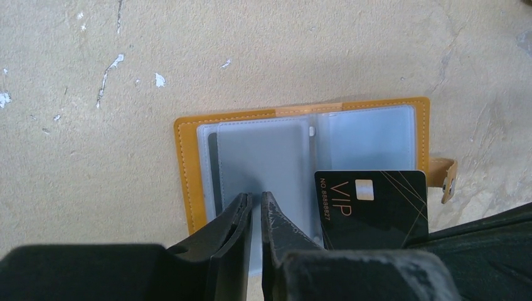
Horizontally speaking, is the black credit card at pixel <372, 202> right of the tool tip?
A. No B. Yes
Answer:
B
